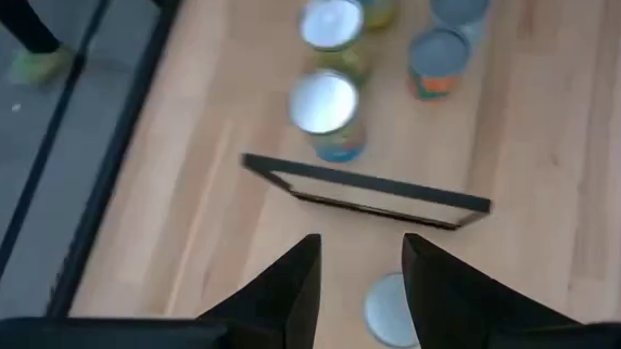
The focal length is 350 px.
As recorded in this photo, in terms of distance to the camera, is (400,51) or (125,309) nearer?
(400,51)

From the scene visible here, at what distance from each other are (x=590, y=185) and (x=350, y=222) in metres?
0.282

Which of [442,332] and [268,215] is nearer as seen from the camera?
[442,332]

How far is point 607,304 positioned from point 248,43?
56.2 centimetres

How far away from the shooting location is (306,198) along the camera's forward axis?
0.445 m

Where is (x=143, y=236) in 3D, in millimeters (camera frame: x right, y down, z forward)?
(-232, 87, 498)

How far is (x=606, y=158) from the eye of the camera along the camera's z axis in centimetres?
38.9

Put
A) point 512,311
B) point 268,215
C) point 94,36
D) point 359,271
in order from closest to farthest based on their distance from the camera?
point 512,311 < point 359,271 < point 268,215 < point 94,36

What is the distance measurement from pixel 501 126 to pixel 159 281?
1.598 ft

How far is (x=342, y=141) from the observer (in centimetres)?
35.6

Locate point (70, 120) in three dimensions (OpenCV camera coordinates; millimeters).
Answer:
(-1066, -237, 1609)

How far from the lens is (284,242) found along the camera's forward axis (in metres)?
0.451

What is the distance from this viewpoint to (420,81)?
1.240 ft

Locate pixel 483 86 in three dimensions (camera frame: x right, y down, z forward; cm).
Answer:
(22.2, -11.3, 44.1)

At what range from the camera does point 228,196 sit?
48.4 cm

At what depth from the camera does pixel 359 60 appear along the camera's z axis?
410 mm

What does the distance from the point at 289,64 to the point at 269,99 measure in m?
0.059

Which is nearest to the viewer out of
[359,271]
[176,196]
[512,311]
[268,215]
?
[512,311]

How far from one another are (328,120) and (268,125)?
0.613 feet

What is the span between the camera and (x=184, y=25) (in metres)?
0.573

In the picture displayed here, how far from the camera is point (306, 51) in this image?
0.511 metres

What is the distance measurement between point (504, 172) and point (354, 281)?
22.3cm

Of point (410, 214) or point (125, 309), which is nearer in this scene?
point (410, 214)
